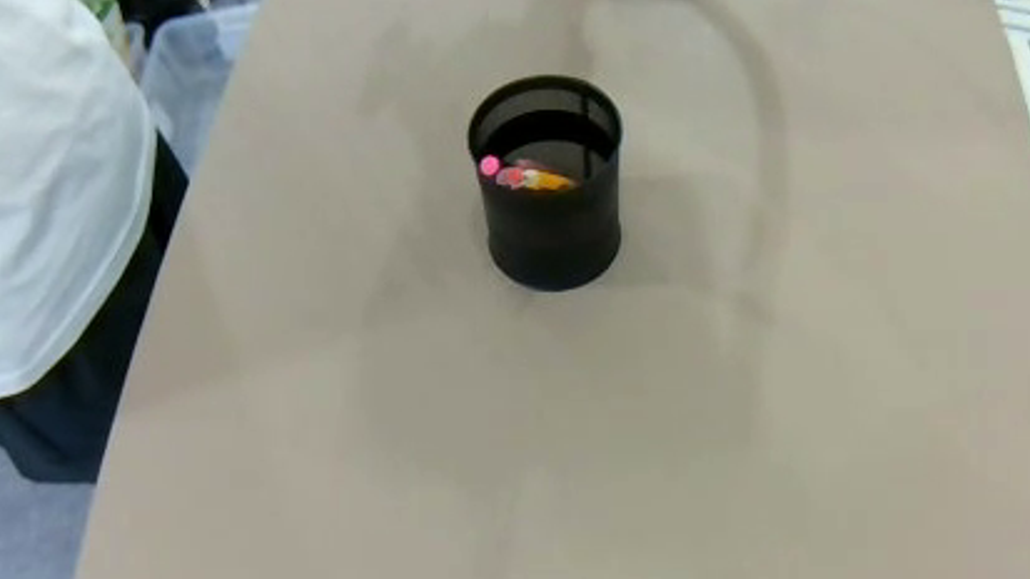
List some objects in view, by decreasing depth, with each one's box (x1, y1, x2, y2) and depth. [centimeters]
clear plastic bin: [140, 2, 257, 172], 184.4 cm
black mesh pen holder: [469, 75, 621, 292], 51.5 cm

